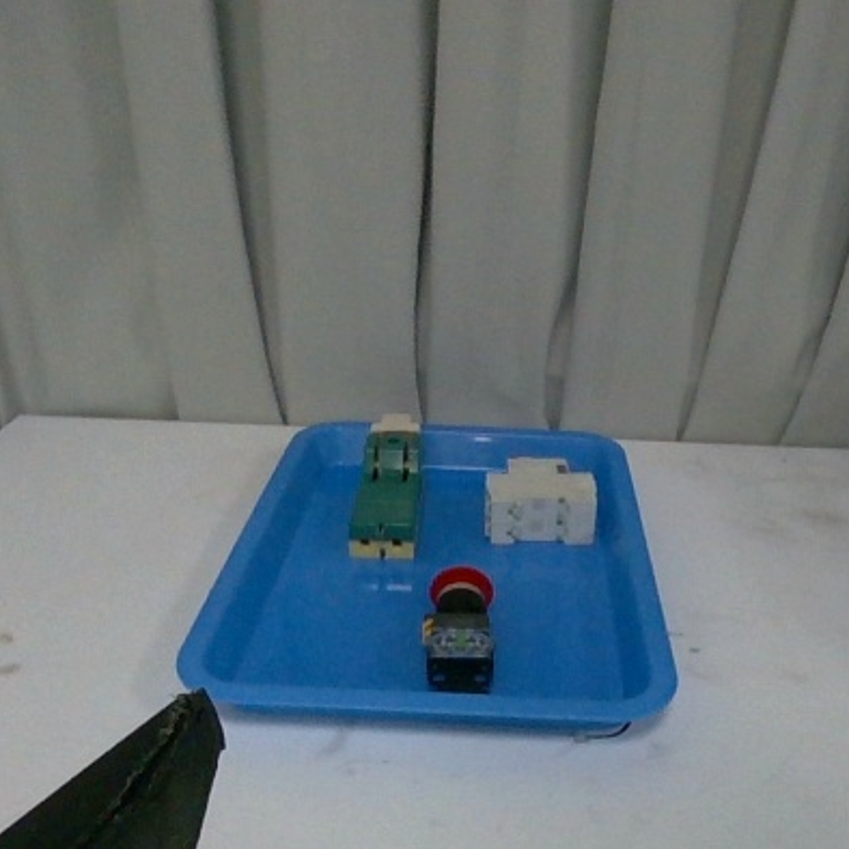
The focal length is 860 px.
Tell me whether the button at pixel [462, 632] is left or right of the end effector.
A. left
B. right
A
